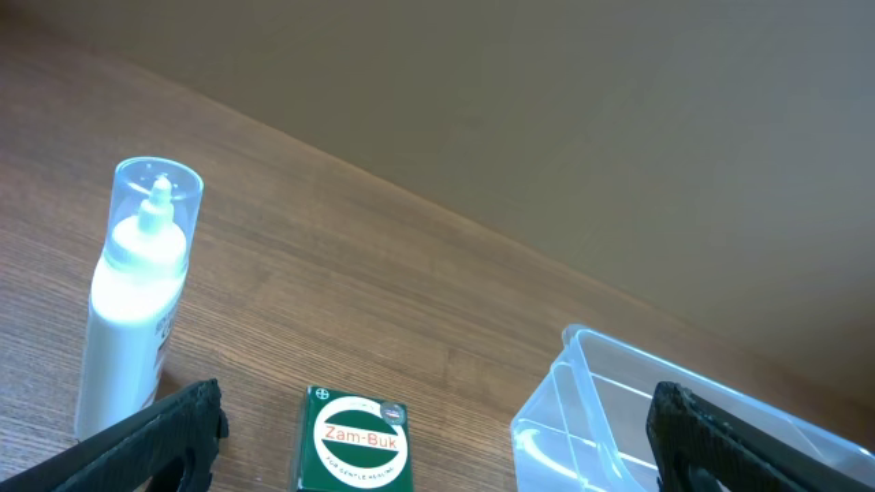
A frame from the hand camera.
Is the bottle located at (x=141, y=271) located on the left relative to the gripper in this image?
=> Yes
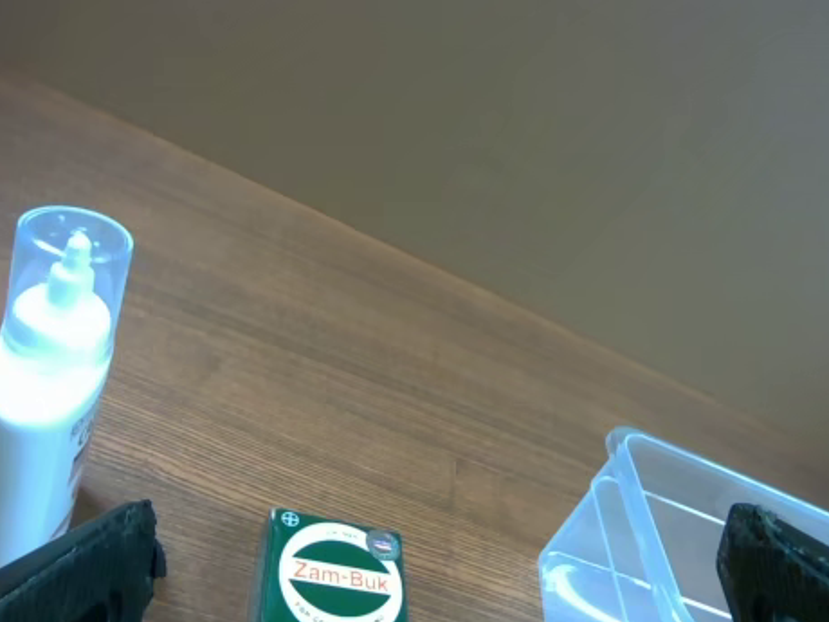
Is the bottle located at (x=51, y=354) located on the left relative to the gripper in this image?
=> Yes
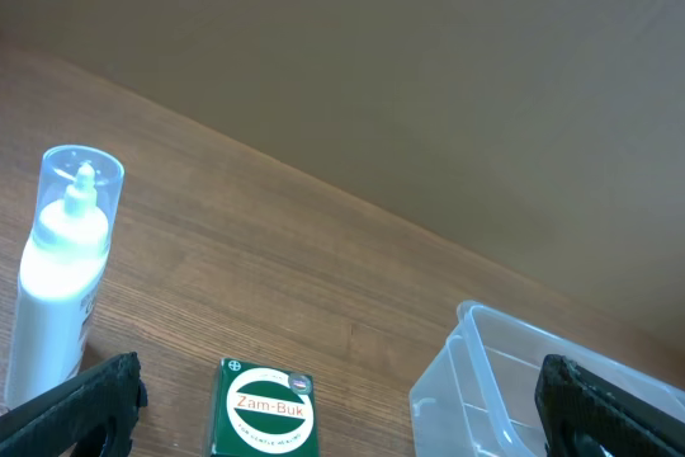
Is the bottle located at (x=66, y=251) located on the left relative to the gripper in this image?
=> Yes
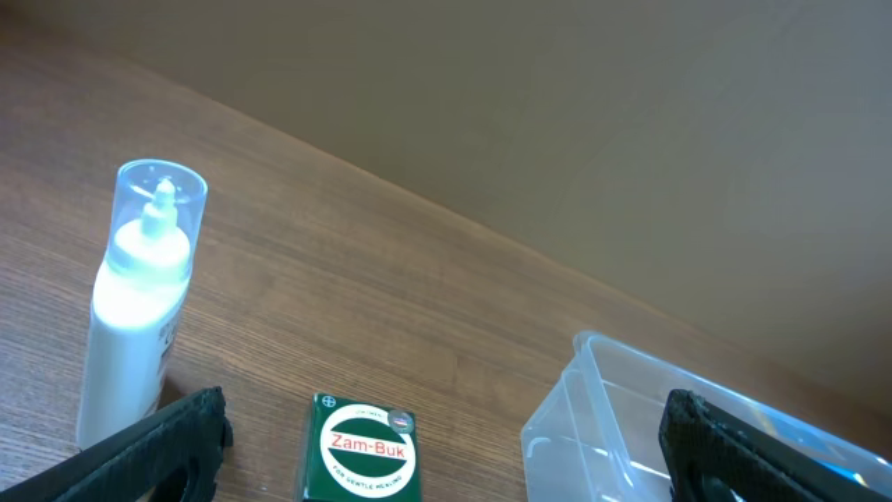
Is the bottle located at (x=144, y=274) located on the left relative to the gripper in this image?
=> Yes
